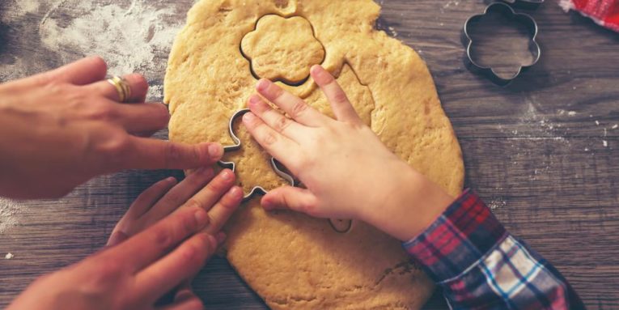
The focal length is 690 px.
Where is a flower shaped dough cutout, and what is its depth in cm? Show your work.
Location: (282, 48)
Opposite edges: (241, 44), (324, 54)
Size in pixels = √((324 - 241)² + (54 - 44)²) = 84 px
Physical size ≈ 6.0 cm
Distance = focal length · physical size / size in pixels = 690 · 6.0 / 84 = 49.3 cm
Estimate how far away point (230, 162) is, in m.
0.477
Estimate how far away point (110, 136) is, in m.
0.426
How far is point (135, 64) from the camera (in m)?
0.528
